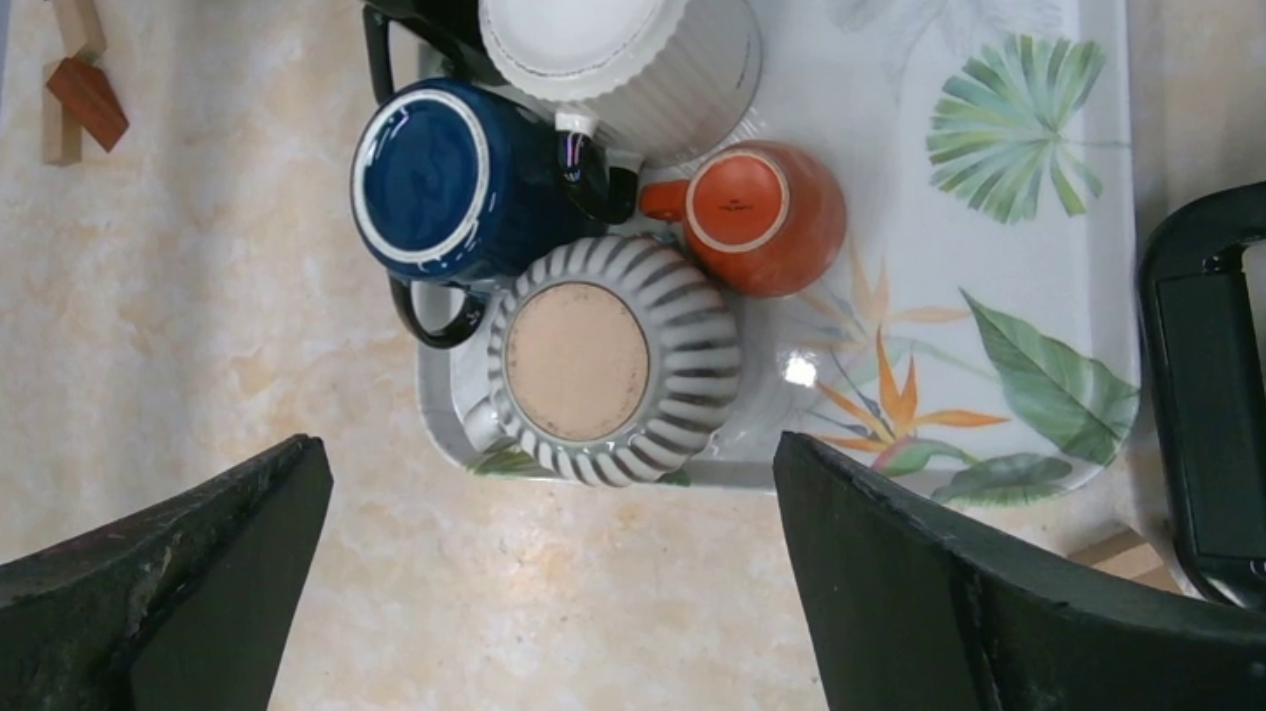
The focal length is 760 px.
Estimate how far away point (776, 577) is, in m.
0.33
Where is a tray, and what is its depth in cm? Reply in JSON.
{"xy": [947, 79], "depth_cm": 29.7}
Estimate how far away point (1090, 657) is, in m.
0.06
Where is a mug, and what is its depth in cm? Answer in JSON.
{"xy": [756, 210], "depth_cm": 27.4}
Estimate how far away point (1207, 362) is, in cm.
23.5
